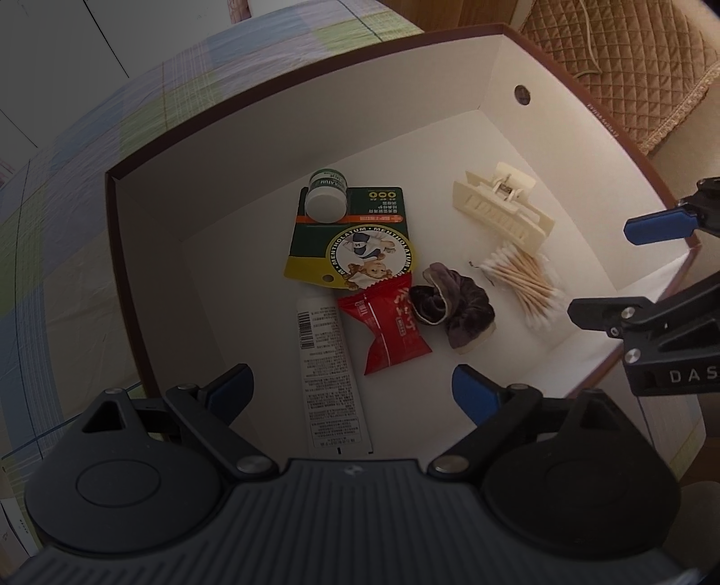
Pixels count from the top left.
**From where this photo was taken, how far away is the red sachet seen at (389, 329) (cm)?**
21.4 centimeters

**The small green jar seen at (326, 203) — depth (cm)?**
24.9 centimeters

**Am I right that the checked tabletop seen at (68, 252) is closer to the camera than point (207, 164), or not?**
no

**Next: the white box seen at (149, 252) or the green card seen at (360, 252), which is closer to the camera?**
the white box

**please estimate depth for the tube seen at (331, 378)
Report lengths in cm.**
22.5 centimeters

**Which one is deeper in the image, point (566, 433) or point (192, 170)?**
point (192, 170)

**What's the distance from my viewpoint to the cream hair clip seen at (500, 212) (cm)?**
23.5 centimeters

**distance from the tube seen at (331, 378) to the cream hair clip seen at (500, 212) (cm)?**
17.5 centimeters

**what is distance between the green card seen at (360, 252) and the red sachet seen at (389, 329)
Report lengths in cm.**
6.3 centimeters

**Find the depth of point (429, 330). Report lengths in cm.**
24.8 centimeters

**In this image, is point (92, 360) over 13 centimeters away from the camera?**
yes

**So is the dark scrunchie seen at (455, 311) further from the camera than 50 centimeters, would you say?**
no

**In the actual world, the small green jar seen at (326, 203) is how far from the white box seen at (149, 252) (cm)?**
13.5 centimeters

